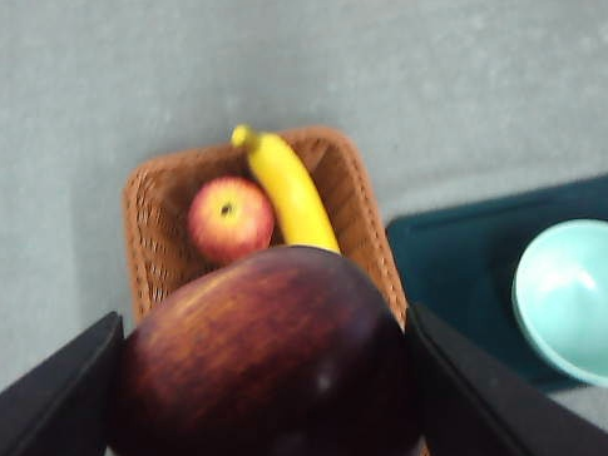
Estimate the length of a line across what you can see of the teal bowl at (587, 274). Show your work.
Physical size ~ 12.1 cm
Opposite edges: (585, 219), (585, 381)
Apparent size = 381 - 219 = 162 px
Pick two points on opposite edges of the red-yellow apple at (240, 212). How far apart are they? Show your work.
Physical size ~ 6.7 cm
Opposite edges: (189, 234), (269, 201)
Apparent size = sqrt((269 - 189)**2 + (234 - 201)**2) = 87 px
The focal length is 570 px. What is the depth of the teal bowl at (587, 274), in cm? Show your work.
Distance from the camera = focal length * physical size / apparent size = 570 * 12.1 / 162 = 42.6 cm
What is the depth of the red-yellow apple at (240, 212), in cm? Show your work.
Distance from the camera = focal length * physical size / apparent size = 570 * 6.7 / 87 = 43.9 cm
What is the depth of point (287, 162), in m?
0.445
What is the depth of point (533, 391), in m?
0.086
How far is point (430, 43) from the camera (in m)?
0.586
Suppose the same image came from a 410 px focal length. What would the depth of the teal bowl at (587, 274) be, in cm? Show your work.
Distance from the camera = focal length * physical size / apparent size = 410 * 12.1 / 162 = 30.6 cm
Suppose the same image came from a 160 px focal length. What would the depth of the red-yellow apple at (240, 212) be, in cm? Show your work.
Distance from the camera = focal length * physical size / apparent size = 160 * 6.7 / 87 = 12.3 cm
